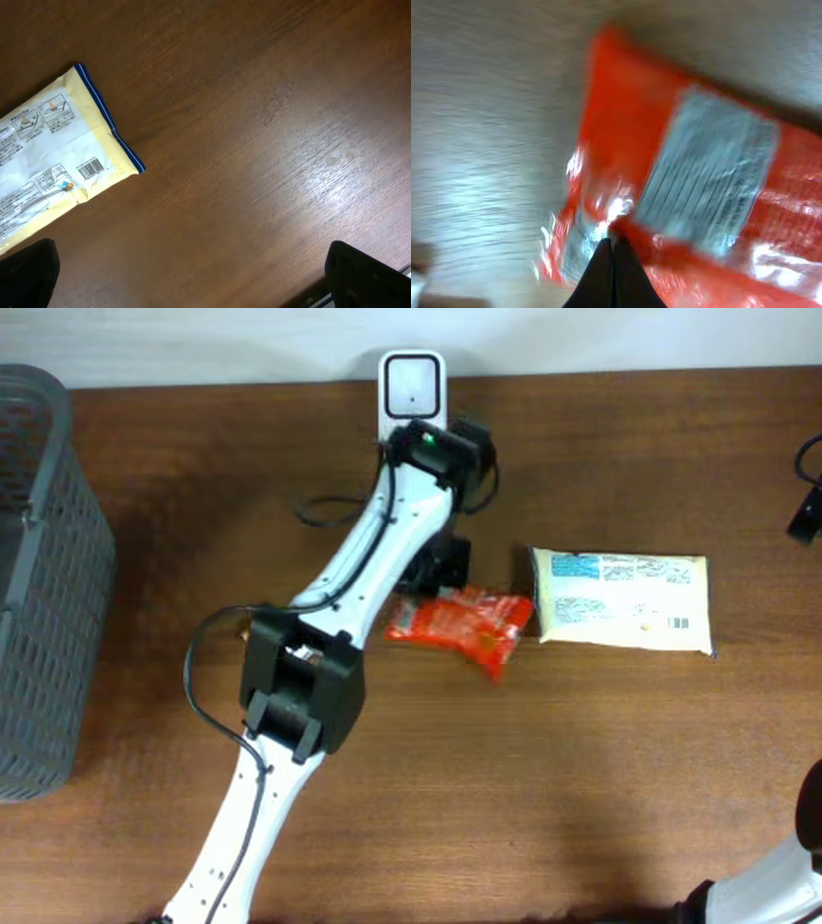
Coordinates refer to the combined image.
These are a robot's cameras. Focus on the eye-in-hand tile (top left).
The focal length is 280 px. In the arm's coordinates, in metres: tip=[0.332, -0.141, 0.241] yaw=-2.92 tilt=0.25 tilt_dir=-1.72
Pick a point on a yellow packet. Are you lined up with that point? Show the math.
Yellow packet: at (23, 172)
Spot straight below the gripper: (173, 143)
Error right in the picture ≈ -0.164 m
Error up in the picture ≈ -0.027 m
Picture right, in the arm's axes = (cos(yaw), sin(yaw)) = (cos(-2.92), sin(-2.92)) = (-0.976, -0.220)
Picture up, in the arm's axes = (-sin(yaw), cos(yaw)) = (0.220, -0.976)
Move = error right × picture right + error up × picture up = -0.164 × (-0.976, -0.220) + (-0.027) × (0.220, -0.976) = (0.154, 0.062) m
Target = tip + move = (0.332, -0.141) + (0.154, 0.062) = (0.486, -0.079) m
Distance to move = √(0.154² + 0.062²) = 0.166 m
Lined up (within 0.02 m)? 0.166 ≥ 0.02, so no
